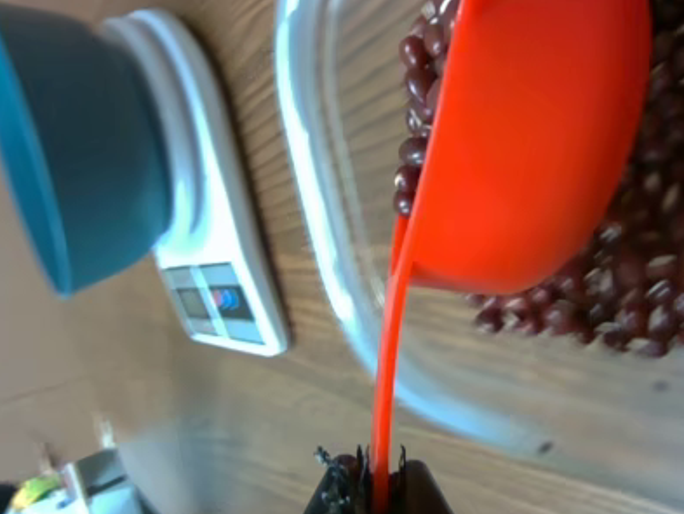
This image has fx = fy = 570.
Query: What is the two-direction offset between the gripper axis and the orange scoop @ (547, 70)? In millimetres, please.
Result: Move the gripper 24 millimetres to the right and 64 millimetres up.
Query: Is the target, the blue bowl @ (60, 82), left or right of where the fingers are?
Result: Left, judging by the image.
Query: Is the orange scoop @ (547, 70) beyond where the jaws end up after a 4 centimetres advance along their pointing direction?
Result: No
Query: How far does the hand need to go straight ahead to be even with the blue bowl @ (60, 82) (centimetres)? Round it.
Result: Close to 21 centimetres.
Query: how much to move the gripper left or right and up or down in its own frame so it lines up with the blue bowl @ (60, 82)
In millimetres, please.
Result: The alignment correction needed for the blue bowl @ (60, 82) in the tool frame is 159 millimetres to the left and 46 millimetres up.
